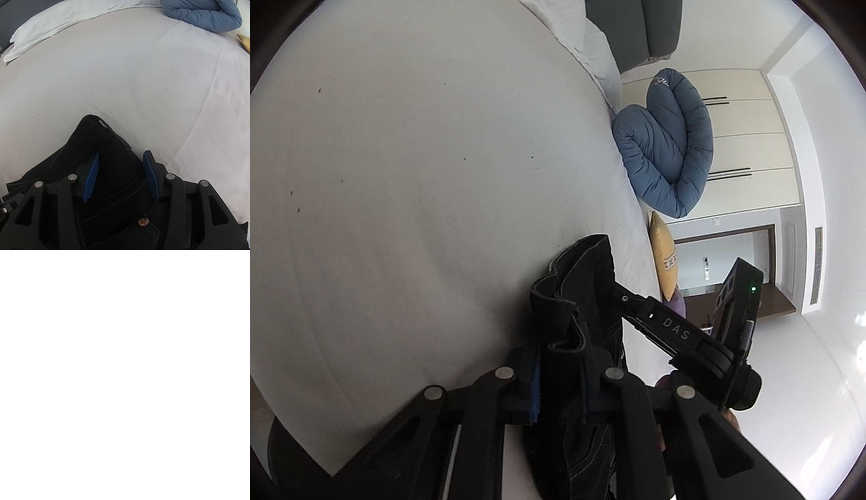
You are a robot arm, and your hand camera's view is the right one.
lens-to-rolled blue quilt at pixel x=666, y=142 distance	70.8 cm
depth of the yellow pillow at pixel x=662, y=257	107.9 cm
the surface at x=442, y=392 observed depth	6.7 cm
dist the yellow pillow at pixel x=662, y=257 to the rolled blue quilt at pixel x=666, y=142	56.8 cm
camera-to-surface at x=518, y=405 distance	6.7 cm
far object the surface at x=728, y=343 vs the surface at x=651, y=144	the surface at x=651, y=144
